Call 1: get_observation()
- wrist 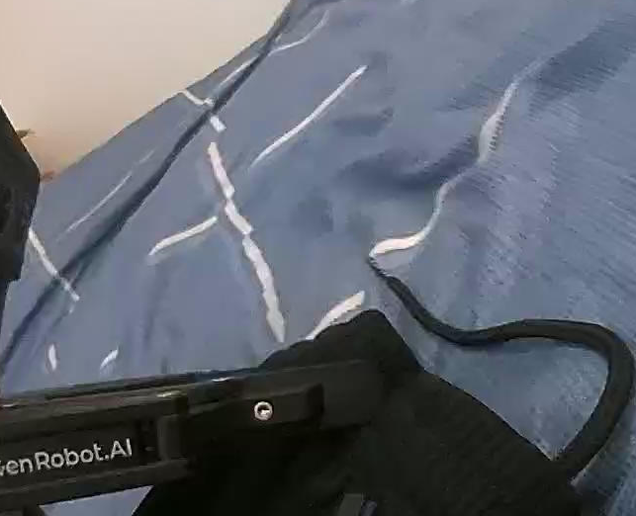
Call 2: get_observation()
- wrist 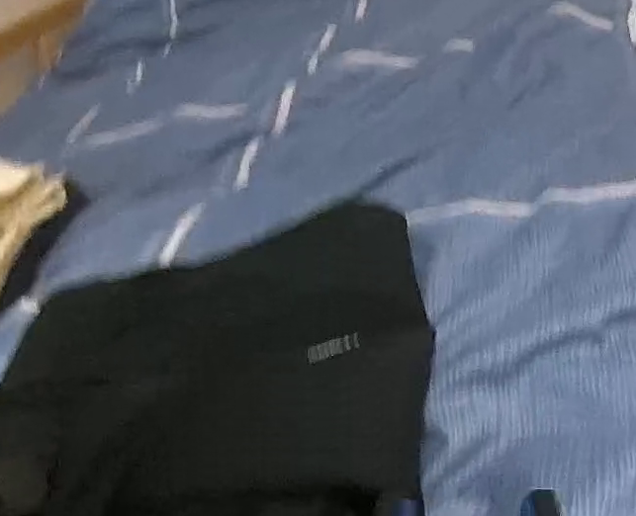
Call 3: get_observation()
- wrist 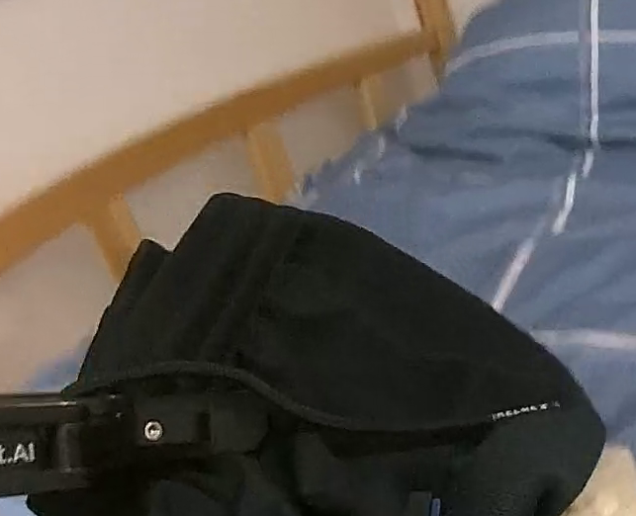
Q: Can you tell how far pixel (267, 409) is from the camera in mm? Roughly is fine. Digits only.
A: 162
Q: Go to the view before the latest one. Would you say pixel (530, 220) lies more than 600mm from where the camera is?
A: no
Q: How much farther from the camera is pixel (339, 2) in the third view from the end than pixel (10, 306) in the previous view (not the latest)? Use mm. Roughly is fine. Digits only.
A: 378
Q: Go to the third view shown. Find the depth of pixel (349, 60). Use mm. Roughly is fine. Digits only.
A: 1045
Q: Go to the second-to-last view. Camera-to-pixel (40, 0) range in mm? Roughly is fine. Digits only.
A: 1318
